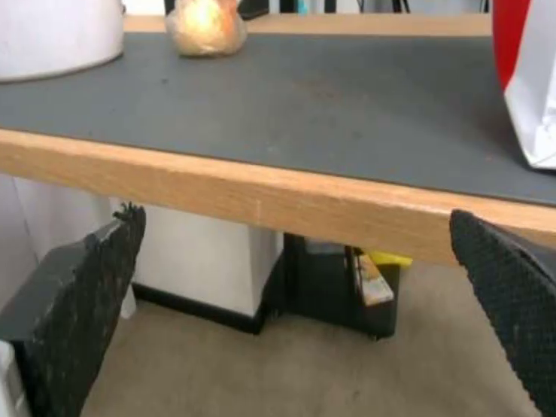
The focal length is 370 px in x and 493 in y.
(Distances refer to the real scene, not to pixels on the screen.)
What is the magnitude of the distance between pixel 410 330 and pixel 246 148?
1088mm

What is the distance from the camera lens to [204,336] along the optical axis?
1.229 metres

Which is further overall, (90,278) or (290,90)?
(290,90)

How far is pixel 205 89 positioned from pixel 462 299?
123.0 centimetres

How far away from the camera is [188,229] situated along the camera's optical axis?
122.0cm

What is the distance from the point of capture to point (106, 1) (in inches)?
17.20

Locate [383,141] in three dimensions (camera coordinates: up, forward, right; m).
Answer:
(0.035, 0.261, 0.075)

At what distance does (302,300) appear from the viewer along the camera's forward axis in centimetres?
127.2

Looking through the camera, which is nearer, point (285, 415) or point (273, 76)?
point (273, 76)

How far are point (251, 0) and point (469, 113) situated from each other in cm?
57.8

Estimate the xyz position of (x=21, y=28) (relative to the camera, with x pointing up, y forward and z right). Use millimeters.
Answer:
(145, 385, -274)

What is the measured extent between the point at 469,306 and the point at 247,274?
2.537 ft

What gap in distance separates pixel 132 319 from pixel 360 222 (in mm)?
1254

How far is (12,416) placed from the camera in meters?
0.060

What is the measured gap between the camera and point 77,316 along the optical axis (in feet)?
0.276

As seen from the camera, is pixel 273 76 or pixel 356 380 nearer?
pixel 273 76

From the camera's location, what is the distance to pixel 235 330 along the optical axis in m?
1.237

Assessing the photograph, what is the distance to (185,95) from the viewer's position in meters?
0.354

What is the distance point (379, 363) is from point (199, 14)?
935 millimetres

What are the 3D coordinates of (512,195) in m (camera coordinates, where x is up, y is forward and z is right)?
(0.005, 0.204, 0.130)

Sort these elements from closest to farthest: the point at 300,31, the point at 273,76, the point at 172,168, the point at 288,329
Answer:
the point at 172,168, the point at 273,76, the point at 300,31, the point at 288,329

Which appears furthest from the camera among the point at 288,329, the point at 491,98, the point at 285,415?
the point at 288,329

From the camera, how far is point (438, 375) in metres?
1.064
